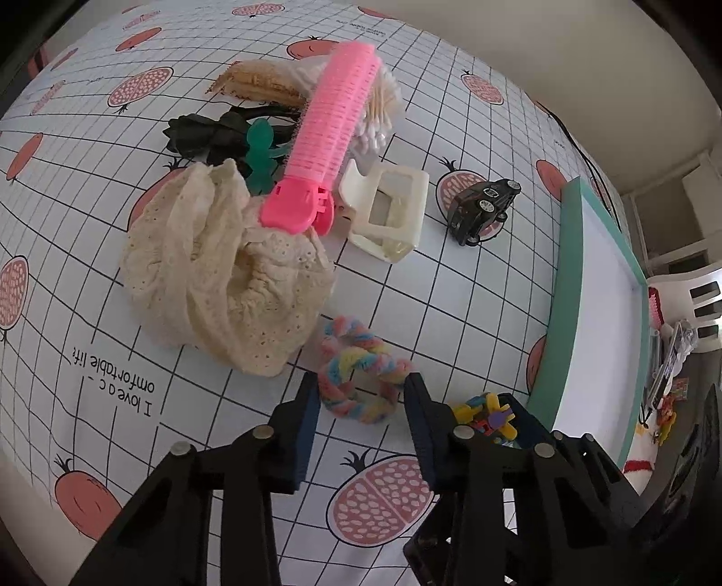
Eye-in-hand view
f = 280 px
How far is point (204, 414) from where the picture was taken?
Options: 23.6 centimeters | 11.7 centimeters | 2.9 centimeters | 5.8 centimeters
11.7 centimeters
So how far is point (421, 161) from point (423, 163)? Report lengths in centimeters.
0.2 centimeters
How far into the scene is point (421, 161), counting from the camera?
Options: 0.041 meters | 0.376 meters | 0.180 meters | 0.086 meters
0.180 meters
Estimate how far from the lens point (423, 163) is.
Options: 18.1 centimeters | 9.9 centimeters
18.1 centimeters
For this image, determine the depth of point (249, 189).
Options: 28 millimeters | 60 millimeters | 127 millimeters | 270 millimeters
127 millimeters
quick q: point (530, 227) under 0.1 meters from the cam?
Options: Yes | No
No
